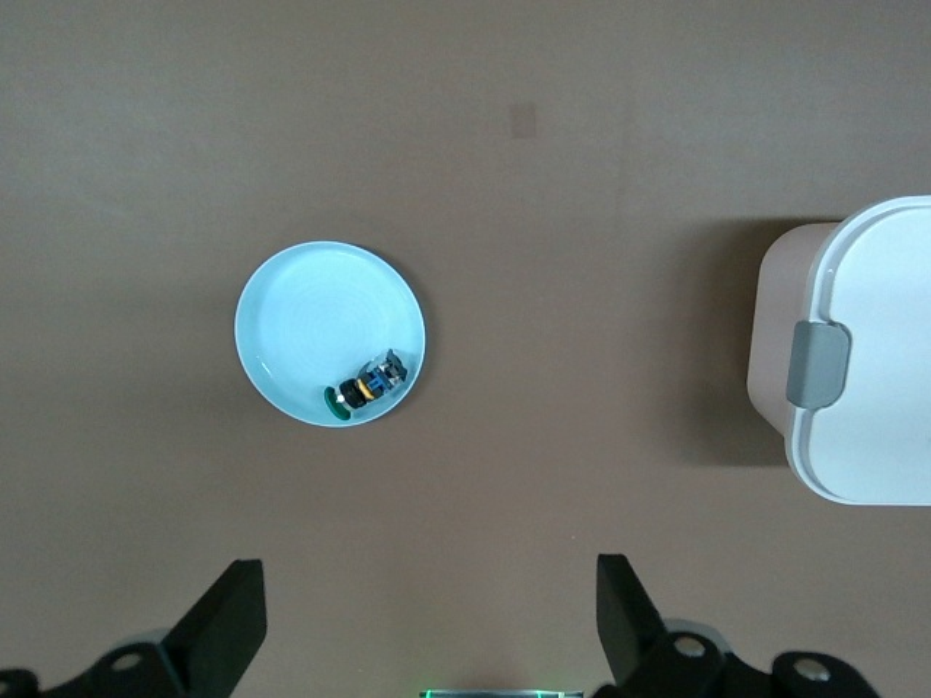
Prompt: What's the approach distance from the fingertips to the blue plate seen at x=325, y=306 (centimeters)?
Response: 40.0

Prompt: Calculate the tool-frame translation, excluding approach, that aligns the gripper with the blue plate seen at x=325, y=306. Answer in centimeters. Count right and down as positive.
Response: [-13.3, -7.6]

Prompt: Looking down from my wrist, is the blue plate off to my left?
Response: Yep.

